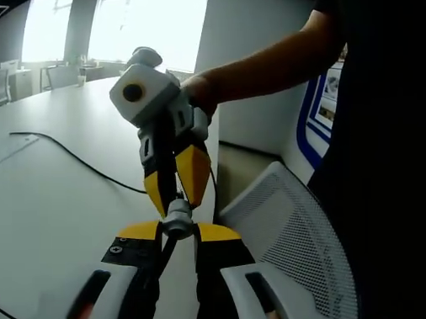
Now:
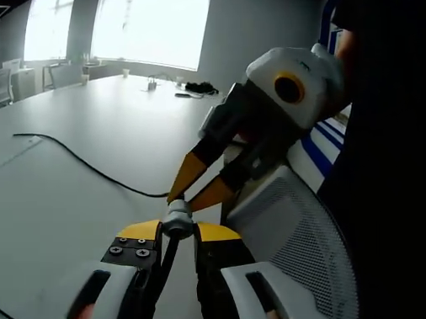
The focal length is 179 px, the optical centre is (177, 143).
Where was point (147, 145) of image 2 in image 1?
hidden
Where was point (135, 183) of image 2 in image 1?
[130, 180]
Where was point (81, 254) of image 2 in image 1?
[75, 249]
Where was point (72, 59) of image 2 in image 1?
[70, 61]
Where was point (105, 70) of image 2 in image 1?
[102, 71]
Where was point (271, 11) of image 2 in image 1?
[268, 13]
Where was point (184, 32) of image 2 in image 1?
[181, 34]
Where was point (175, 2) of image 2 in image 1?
[172, 4]
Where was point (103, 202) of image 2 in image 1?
[99, 198]
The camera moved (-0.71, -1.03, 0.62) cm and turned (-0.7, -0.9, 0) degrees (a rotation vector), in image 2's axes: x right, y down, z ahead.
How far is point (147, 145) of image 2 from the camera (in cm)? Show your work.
Same point in image 1: hidden, so can't triangulate
Depth by eye ≈ 57.2 cm
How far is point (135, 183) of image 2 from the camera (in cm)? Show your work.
Same point in image 1: (130, 180)
Lens distortion: small
Corrected for the turn = (130, 180) rotated by (0.7, 0.9, 0) degrees = (133, 178)
Shift in y = 178 − 183 = -5 px, too small to triangulate
Depth by eye ≈ 40.2 cm
